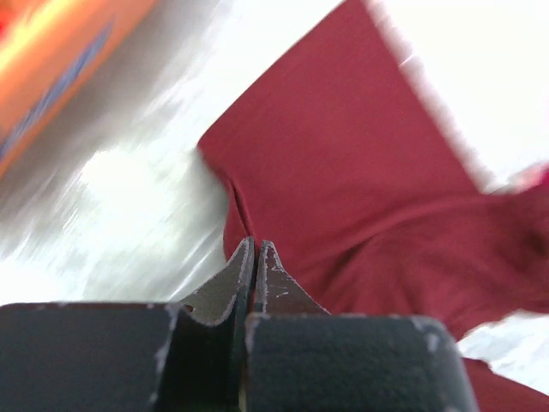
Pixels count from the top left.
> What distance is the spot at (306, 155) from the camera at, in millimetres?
The spot at (306, 155) sits about 357 mm away.
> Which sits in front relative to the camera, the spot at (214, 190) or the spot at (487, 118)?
The spot at (214, 190), by the look of it.
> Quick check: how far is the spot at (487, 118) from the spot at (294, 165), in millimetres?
362 mm
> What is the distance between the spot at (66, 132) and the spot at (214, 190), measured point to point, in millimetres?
~127 mm
